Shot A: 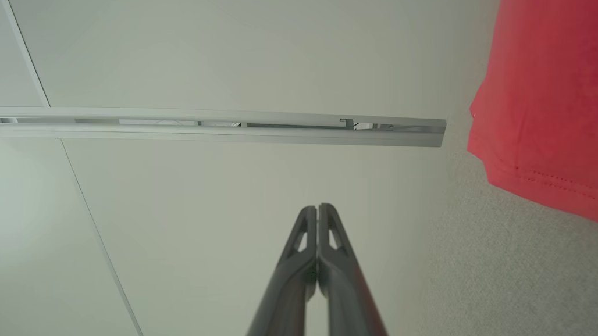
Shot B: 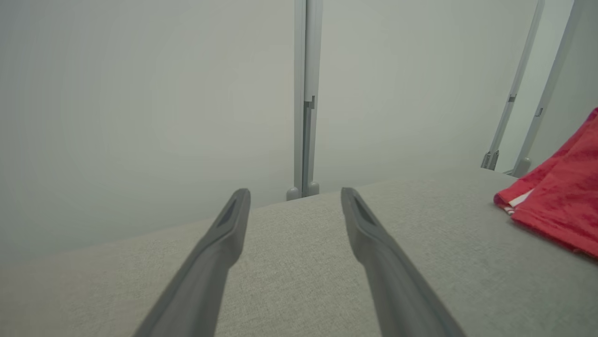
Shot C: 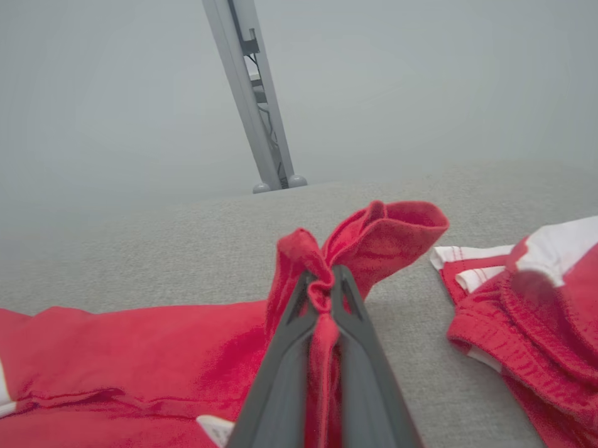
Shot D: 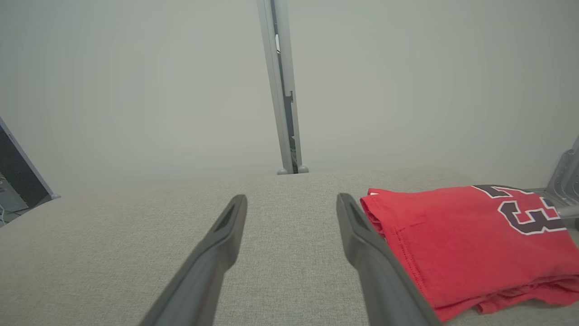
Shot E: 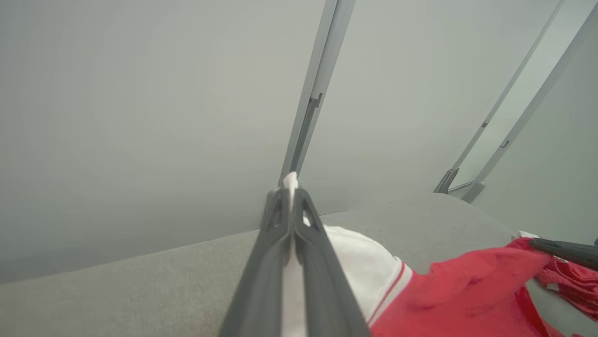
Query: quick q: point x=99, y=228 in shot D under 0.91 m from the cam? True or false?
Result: true
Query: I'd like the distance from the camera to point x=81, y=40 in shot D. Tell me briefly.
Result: That's 0.62 m.
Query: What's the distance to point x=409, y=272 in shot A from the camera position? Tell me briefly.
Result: Close to 0.86 m.
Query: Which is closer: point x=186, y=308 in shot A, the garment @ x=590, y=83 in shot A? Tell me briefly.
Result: Should be the garment @ x=590, y=83 in shot A.
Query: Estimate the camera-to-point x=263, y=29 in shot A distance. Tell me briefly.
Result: Its depth is about 0.64 m.
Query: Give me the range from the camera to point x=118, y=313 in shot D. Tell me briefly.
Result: I'd estimate 0.25 m.
